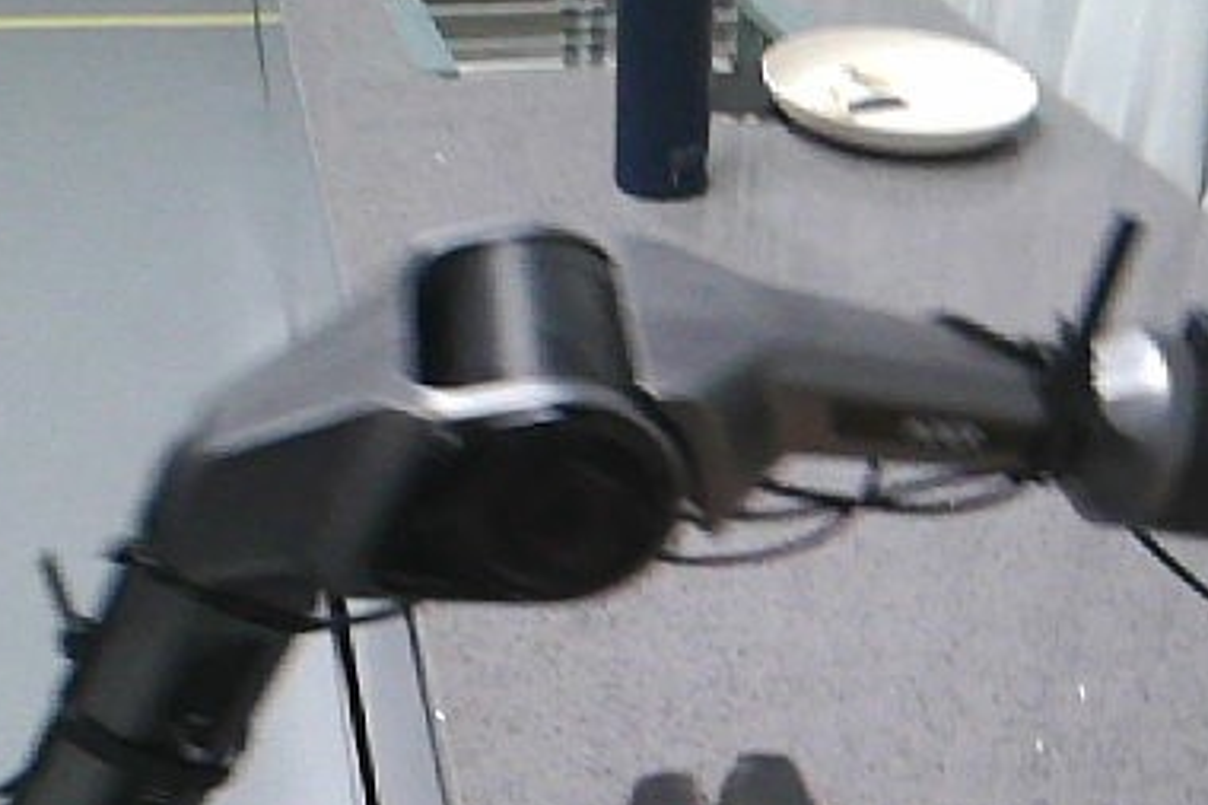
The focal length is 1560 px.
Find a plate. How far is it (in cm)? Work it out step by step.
Pixel: (863, 87)
Edge pixels: (765, 79), (1038, 102)
Size in the image = sqrt((1038 - 765)**2 + (102 - 79)**2) = 274 px
True size ~ 21.2 cm
Depth = focal length * true size / size in the image = 1560 * 21.2 / 274 = 120.7 cm
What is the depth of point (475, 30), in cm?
139.9
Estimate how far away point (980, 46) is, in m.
1.408
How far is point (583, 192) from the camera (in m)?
1.100
